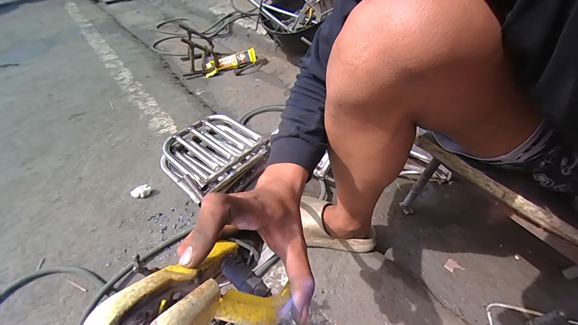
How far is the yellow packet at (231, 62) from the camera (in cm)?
142.5
